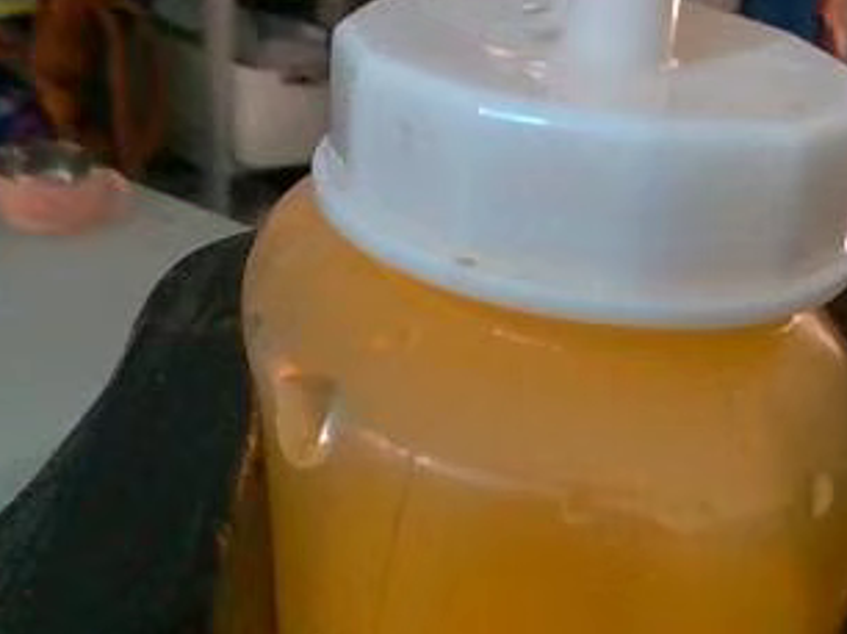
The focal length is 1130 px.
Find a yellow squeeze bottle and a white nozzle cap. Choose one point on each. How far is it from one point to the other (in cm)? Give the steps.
Yellow squeeze bottle: at (579, 444), depth ≈ 5.9 cm
White nozzle cap: at (568, 150), depth ≈ 5.7 cm
Difference in the image plane ≈ 1.5 cm
Depth difference = 5.9 - 5.7 = 0.2 cm
Straight-line distance = sqrt(difference in the image plane^2 + depth difference^2) = sqrt(1.5^2 + 0.2^2) = 1.5 cm
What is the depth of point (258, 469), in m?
0.06
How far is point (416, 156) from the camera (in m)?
0.06
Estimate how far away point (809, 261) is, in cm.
6.3
